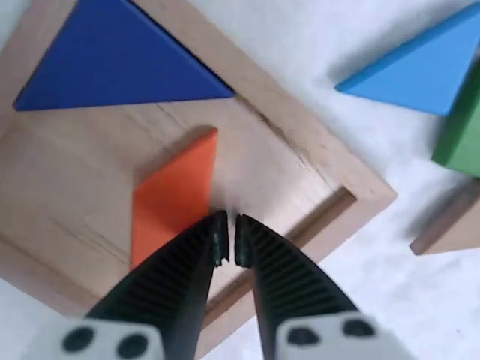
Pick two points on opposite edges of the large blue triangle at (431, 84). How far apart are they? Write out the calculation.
Real size ≈ 2.6 cm
Edges: (406, 43), (448, 112)
Size in the image = √((448 - 406)² + (112 - 43)²) = 81 px
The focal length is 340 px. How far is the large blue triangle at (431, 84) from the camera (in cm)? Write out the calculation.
Depth = focal length · real size / size in the image = 340 · 2.6 / 81 = 10.9 cm
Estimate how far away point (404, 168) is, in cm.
12.4
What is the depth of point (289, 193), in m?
0.133
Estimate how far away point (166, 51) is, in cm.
11.1
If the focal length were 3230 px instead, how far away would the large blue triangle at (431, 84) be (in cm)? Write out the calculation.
Depth = focal length · real size / size in the image = 3230 · 2.6 / 81 = 103.7 cm
